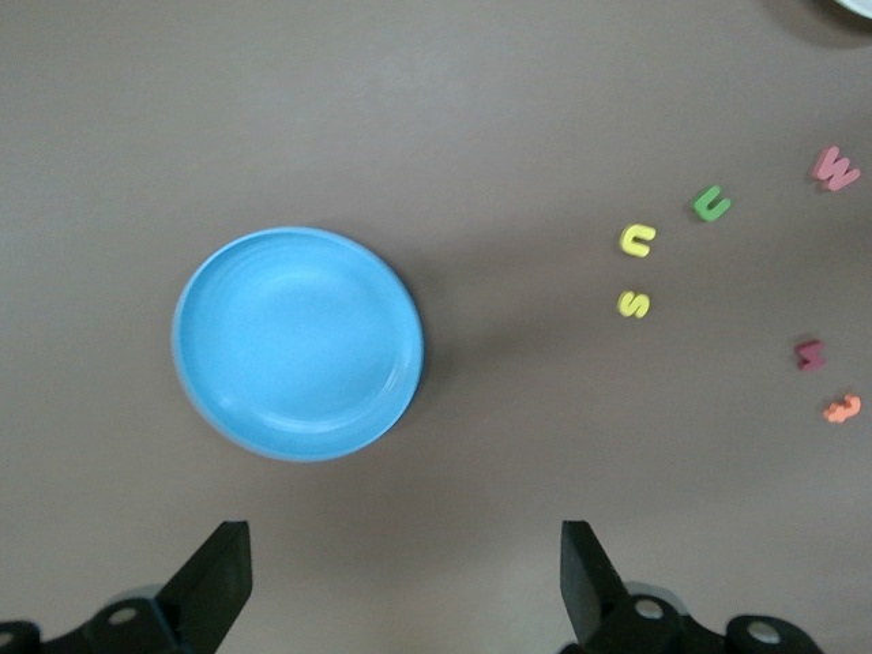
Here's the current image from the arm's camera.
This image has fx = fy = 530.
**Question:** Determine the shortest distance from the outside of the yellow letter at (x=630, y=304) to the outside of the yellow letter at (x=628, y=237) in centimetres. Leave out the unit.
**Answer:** 3

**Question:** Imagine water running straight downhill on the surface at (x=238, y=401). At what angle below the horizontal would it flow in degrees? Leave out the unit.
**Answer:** 23

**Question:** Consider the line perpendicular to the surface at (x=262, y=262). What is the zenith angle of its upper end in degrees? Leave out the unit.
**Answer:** 17

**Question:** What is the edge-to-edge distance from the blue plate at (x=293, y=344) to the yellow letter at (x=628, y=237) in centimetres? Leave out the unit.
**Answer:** 17

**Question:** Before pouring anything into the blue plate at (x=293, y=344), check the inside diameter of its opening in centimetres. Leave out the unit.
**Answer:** 19

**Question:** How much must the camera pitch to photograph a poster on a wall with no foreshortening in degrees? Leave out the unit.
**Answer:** 74

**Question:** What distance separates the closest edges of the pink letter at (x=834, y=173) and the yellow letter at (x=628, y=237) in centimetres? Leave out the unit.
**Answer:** 13

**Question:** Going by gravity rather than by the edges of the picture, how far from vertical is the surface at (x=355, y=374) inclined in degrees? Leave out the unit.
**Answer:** 87

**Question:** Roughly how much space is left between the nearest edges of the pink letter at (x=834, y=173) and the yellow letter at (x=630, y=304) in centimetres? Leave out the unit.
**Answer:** 16

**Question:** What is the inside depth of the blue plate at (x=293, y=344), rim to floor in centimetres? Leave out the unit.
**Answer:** 2

